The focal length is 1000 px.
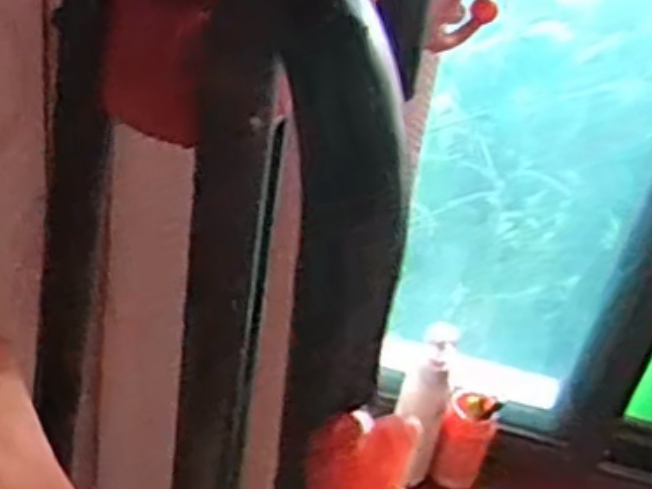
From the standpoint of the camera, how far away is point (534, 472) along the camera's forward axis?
3.831ft

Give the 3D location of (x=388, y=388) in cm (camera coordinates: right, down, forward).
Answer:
(6.0, 14.9, 108.3)

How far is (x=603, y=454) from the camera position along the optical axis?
1.152 meters

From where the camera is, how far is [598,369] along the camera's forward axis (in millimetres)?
1101

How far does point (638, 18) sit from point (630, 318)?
0.436m

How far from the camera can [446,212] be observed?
168.1cm

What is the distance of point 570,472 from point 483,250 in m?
0.595

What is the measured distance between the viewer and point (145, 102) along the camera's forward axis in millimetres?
260

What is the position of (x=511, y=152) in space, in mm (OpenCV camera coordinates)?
(259, -135, 1517)

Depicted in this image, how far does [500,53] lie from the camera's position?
54.96 inches

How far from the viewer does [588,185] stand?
1.401 metres

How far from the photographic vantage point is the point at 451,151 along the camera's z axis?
5.341 feet

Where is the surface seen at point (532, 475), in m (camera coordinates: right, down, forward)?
(0.216, 0.249, 1.168)

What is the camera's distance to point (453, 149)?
1.625 meters
